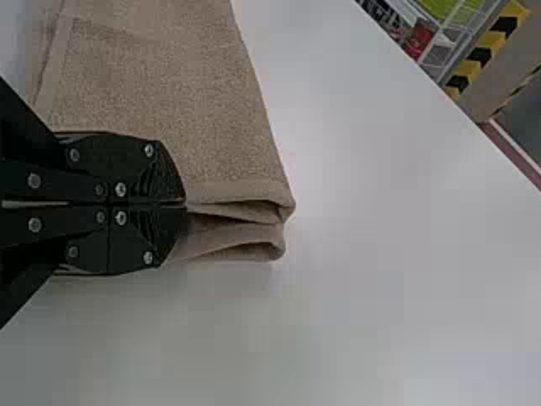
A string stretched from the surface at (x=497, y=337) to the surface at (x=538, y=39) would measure 256.2 cm.
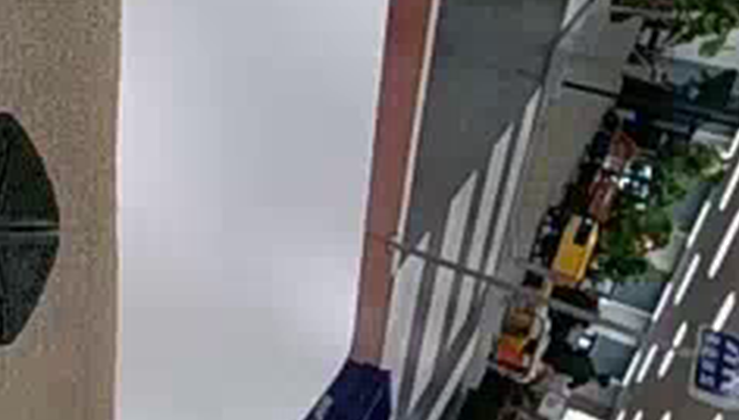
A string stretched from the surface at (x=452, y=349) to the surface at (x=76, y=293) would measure 661.1 cm.
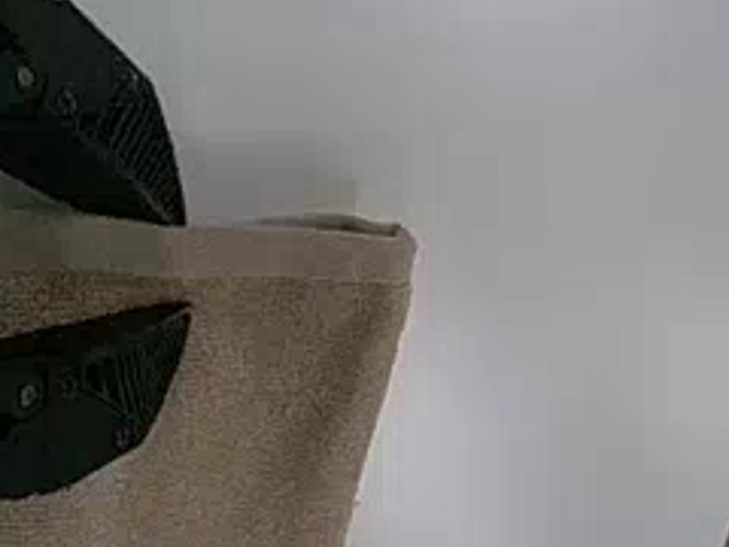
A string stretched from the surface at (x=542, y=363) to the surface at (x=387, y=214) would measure 12.9 cm.
